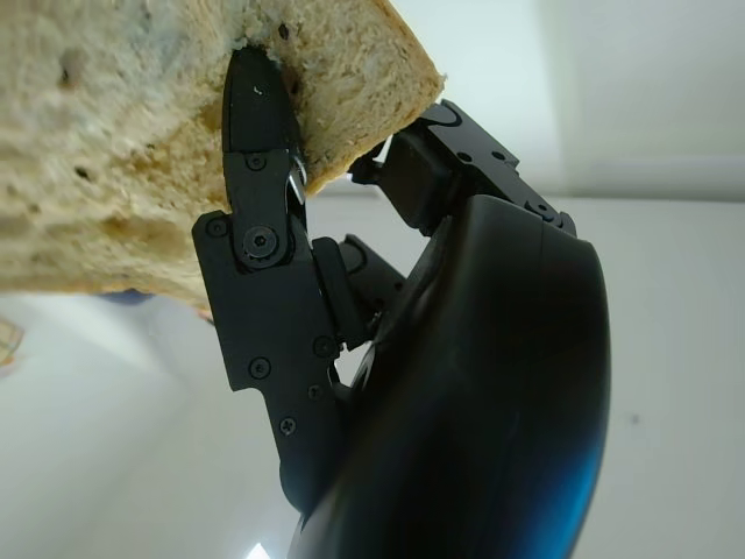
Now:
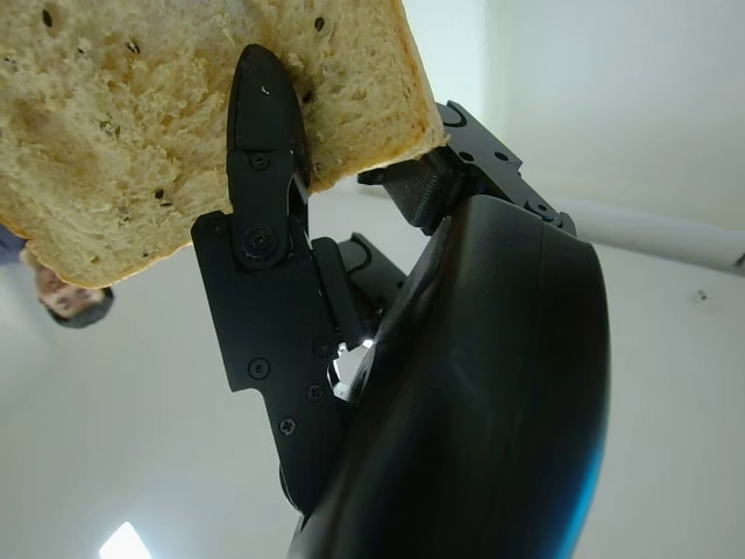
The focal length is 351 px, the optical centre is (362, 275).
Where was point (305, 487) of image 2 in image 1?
on the gripper
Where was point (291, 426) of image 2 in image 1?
on the gripper
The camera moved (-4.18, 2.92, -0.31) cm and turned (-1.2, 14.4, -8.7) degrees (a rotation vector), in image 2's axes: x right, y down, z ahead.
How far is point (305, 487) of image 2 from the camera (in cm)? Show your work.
In image 1: it moves with the camera, so can't triangulate
Depth ≈ 7.1 cm
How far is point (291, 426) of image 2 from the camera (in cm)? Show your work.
In image 1: it moves with the camera, so can't triangulate
Depth ≈ 7.2 cm
